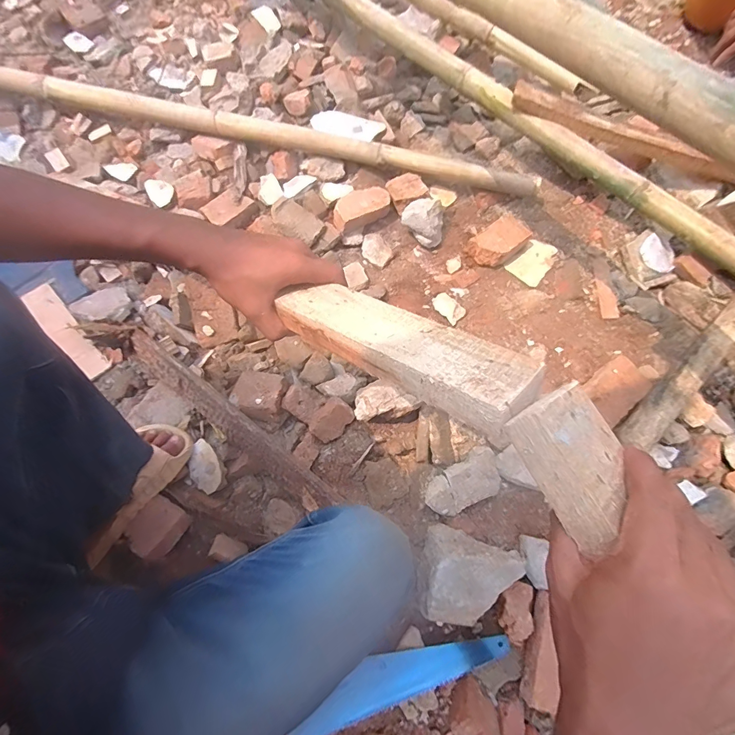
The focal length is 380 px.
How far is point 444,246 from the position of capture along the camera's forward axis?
2.999 ft

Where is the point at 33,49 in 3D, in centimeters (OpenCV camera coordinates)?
(-89.2, -84.9, 102.5)

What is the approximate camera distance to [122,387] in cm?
74.7

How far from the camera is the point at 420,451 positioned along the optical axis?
0.718 m

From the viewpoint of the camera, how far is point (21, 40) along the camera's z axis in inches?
40.78

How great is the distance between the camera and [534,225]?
94.1cm

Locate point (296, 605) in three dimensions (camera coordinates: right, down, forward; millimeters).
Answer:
(-66, 222, 358)

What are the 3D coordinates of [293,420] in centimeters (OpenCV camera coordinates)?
(-14.7, 10.6, 76.9)

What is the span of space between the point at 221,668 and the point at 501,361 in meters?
0.360

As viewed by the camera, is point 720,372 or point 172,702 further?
point 720,372

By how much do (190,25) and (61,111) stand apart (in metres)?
0.441

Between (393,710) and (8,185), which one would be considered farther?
(393,710)

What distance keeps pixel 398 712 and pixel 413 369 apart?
0.630 m

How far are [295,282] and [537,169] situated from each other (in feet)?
3.090

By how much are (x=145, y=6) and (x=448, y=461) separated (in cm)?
149.3

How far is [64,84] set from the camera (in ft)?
3.035

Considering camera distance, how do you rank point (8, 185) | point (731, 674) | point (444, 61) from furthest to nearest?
point (444, 61) > point (8, 185) > point (731, 674)

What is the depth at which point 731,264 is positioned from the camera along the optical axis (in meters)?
0.791

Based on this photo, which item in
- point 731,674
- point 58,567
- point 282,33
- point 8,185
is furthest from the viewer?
point 282,33

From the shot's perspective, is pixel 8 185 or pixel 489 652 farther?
pixel 489 652

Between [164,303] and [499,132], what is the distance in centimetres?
94.1

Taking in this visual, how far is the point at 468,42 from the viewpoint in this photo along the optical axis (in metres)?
1.070

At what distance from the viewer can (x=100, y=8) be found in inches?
42.00
